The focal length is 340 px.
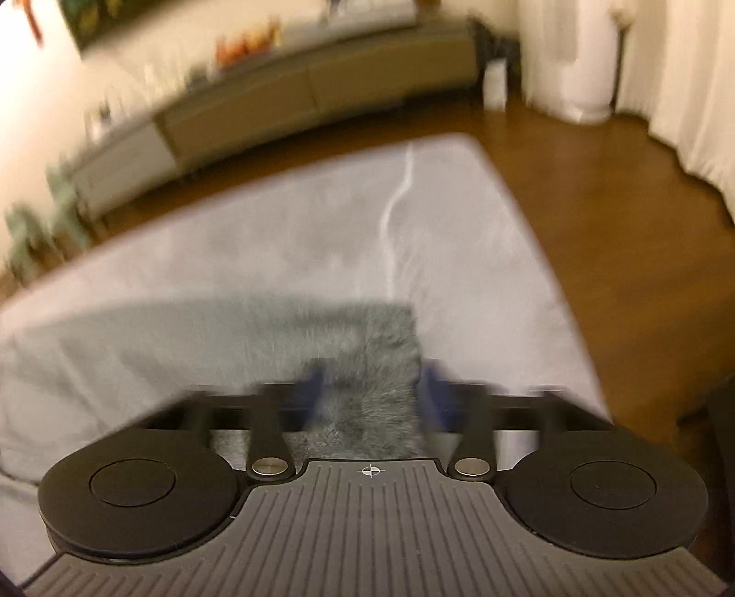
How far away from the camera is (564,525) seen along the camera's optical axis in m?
0.042

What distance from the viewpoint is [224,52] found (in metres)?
0.986

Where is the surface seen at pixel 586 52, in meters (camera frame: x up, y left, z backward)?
(0.831, -0.705, -0.734)

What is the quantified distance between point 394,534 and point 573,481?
0.036 m

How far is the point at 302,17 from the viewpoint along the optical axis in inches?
37.46

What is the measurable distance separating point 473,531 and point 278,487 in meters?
0.036

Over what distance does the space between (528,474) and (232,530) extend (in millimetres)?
55

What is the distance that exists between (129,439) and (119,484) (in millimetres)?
15

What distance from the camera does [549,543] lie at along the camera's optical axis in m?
0.041

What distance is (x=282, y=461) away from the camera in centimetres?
6.1

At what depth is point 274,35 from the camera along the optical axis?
98.8 cm

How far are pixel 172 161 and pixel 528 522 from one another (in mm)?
1402

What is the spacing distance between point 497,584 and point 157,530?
0.054m

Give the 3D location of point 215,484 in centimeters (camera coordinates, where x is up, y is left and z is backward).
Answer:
(-3.4, 2.9, -5.2)

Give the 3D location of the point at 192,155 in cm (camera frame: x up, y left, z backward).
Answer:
(53.8, 66.7, -104.4)

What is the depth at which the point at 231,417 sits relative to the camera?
78 millimetres

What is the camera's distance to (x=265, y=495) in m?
0.054

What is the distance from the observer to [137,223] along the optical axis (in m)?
1.165
